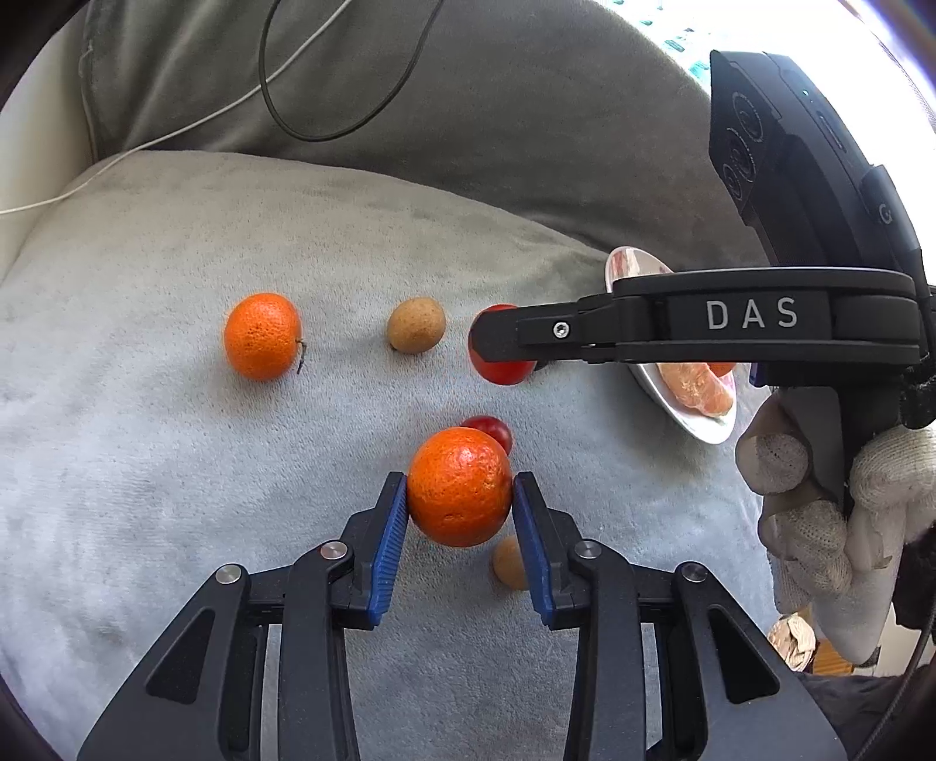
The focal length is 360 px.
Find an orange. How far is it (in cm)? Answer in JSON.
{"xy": [460, 486], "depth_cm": 10.1}
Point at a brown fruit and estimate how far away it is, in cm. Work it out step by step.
Position in the image: (415, 324)
Opposite edges: (386, 336), (444, 315)
Apparent size = sqrt((444 - 386)^2 + (336 - 315)^2) = 62 px
True size: about 2.9 cm
Depth = focal length * true size / apparent size = 360 * 2.9 / 62 = 16.8 cm
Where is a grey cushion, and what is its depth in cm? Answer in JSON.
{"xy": [175, 469], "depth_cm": 11.0}
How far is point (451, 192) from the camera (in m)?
0.249
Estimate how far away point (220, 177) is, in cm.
16.8
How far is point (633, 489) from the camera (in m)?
0.204
